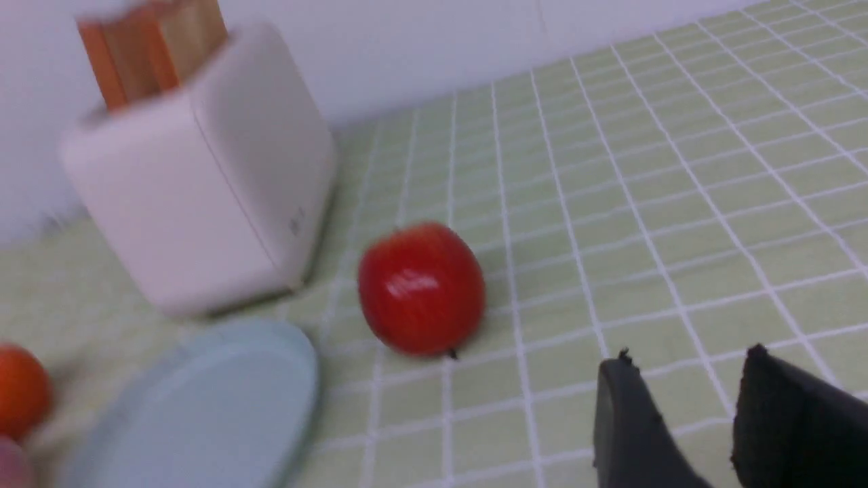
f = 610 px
distance from camera to the bread machine at (x=204, y=196) ... 17.2 inches
the bread machine at (x=204, y=196) width estimate ... 6.7 inches
